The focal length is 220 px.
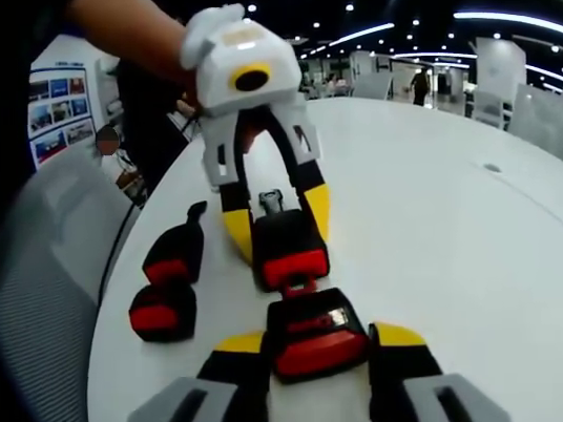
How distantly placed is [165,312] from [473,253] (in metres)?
0.247

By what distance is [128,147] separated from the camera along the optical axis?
0.884 m

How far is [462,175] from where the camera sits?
25.3 centimetres

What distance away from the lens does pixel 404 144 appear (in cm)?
39.5

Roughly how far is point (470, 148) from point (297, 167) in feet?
1.508

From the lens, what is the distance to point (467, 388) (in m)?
0.032

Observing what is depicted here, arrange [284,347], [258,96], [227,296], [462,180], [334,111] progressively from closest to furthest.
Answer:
1. [284,347]
2. [258,96]
3. [227,296]
4. [462,180]
5. [334,111]

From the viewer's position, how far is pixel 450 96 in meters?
3.747

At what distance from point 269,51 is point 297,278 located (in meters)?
0.147

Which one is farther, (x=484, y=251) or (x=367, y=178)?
(x=367, y=178)

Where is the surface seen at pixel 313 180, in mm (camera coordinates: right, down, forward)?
(25, -25, 175)

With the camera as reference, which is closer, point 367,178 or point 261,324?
point 261,324

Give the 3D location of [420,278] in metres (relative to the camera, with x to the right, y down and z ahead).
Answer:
(0.102, 0.049, 0.135)

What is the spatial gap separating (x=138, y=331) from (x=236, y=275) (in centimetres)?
9.7

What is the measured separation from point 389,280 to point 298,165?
0.369ft

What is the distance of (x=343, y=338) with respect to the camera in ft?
0.289

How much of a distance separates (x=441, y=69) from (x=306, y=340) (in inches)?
258.15

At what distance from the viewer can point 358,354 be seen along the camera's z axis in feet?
0.285

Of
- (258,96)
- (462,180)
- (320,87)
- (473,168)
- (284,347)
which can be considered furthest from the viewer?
(320,87)

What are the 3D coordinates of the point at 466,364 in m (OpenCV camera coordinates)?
(0.105, 0.088, 0.070)

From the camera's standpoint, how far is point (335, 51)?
4876 millimetres

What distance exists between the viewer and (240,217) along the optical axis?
169 millimetres

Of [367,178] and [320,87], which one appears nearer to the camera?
[367,178]
